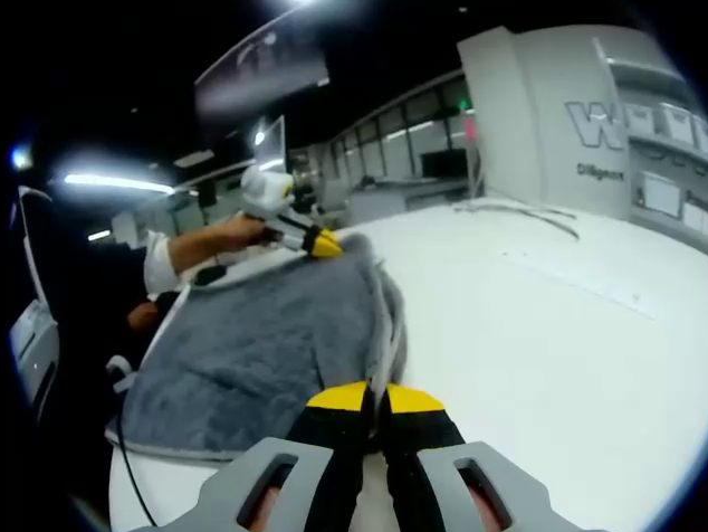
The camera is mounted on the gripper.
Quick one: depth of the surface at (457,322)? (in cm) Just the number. 20.7
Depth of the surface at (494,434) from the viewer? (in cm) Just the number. 9.5
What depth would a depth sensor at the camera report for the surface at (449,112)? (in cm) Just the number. 291.5
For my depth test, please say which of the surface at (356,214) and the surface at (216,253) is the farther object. surface at (356,214)
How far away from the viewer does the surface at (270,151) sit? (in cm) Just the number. 65.7
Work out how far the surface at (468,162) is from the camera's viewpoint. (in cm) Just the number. 224.7
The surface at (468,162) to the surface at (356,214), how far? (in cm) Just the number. 140.6
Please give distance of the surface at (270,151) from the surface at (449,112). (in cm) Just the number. 350.6
